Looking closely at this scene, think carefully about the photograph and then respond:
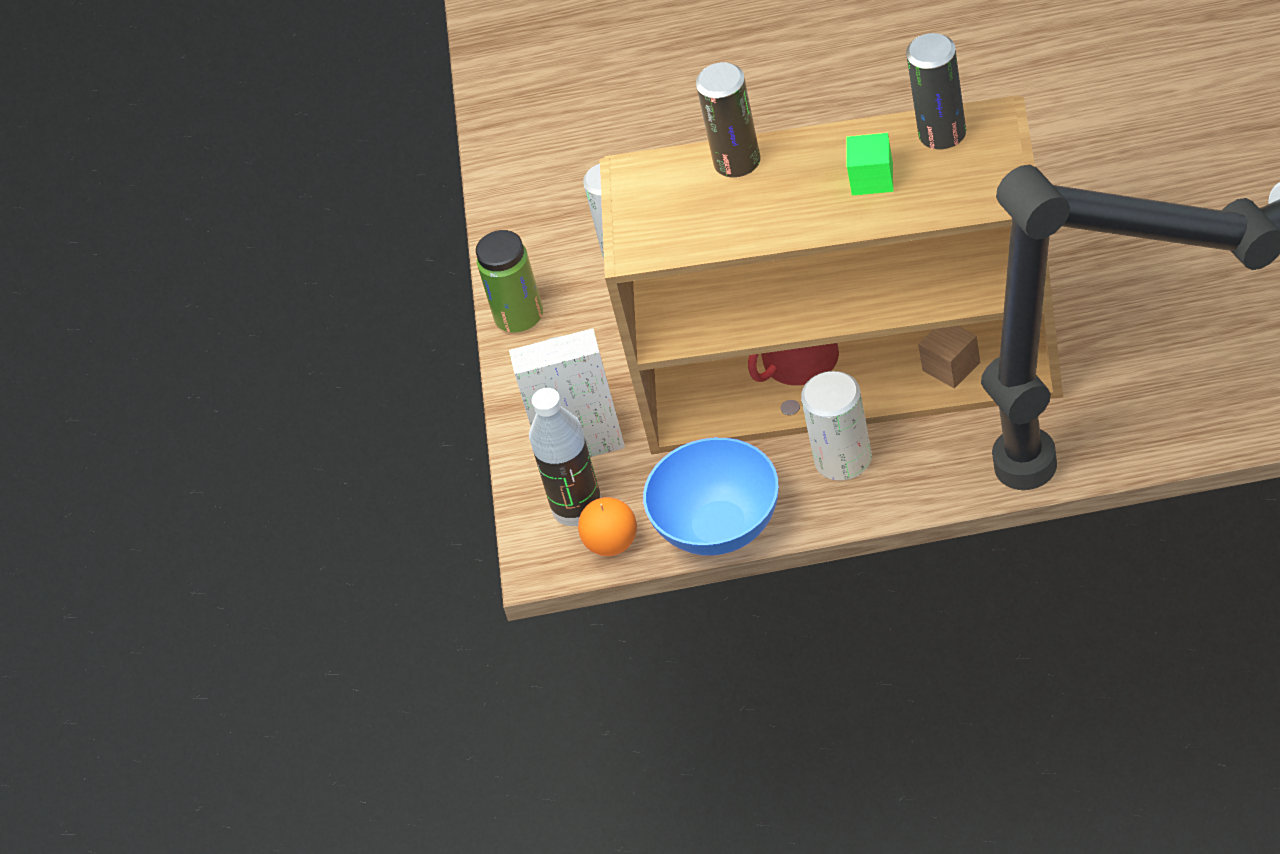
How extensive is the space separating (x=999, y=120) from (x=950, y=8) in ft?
1.97

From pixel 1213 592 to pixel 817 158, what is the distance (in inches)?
47.39

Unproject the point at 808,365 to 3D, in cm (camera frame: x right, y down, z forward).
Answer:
(19.4, -7.1, 388.6)

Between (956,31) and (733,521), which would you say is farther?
(956,31)

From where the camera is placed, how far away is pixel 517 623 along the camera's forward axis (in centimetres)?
480.2

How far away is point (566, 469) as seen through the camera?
3.77 m

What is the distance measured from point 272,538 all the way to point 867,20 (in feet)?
4.19

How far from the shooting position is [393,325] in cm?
521.4

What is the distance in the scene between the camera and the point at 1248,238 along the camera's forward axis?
11.803 ft

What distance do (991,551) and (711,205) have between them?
3.908 ft

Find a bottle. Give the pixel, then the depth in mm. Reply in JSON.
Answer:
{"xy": [562, 458], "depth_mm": 3755}

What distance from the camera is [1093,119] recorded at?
4.12 metres

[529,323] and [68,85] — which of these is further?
[68,85]

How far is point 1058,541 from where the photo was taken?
15.532ft

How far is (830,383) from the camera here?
3758mm

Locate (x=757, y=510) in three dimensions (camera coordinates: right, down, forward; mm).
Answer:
(133, 94, 3804)

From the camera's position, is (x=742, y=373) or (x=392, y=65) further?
(x=392, y=65)

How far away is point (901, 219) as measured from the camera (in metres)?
3.65
